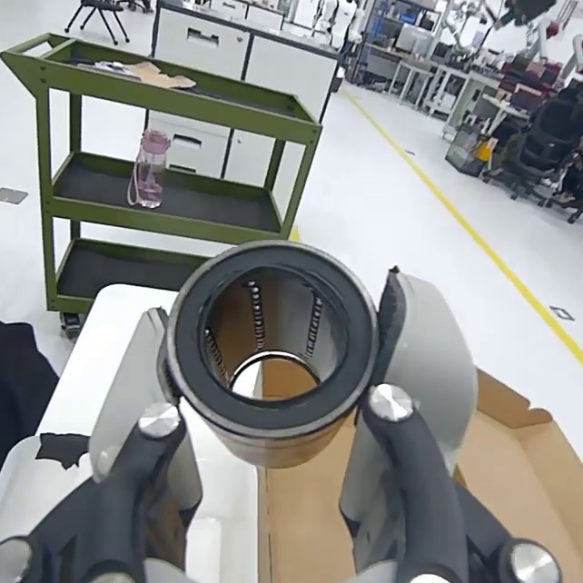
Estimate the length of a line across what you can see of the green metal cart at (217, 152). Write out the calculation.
Actual span ~ 70.3 cm
Endpoints: (39, 185), (320, 133)
Apparent span = sqrt((320 - 39)**2 + (185 - 133)**2) = 286 px
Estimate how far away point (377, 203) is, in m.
2.760
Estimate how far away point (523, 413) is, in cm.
61.4
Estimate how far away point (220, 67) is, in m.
1.669
